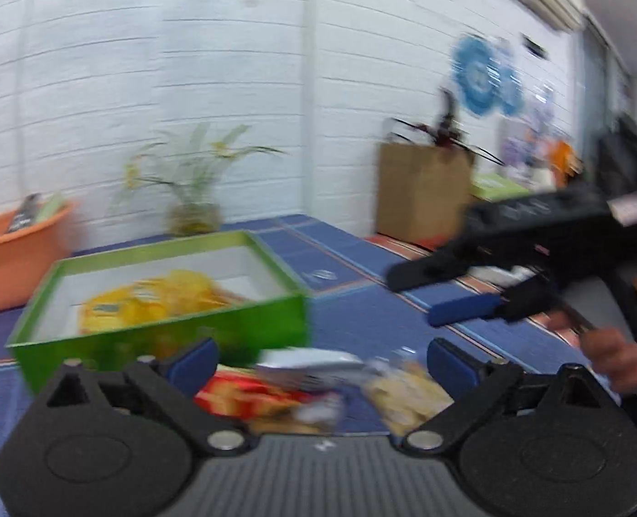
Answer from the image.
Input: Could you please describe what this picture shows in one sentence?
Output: A robotic gripper faces a table with a blue striped cloth, holding a green box with yellow packets inside, other packaged items, a vase of flowers and a brown bag, while a hand holds another gripper device on the right.
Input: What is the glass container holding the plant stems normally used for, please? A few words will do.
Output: Holding flowers or plants
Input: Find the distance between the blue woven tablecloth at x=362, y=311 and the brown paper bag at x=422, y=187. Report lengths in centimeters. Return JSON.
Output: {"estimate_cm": 51.0}
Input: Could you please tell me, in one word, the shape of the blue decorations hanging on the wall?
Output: Round
